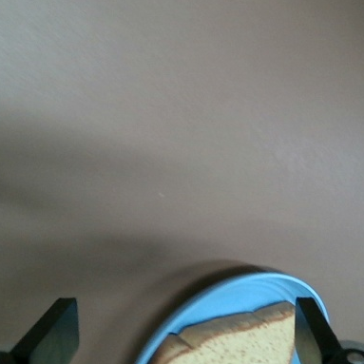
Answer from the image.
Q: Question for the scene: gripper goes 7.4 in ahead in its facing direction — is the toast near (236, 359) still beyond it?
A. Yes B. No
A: B
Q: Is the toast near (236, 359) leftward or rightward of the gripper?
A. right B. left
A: A
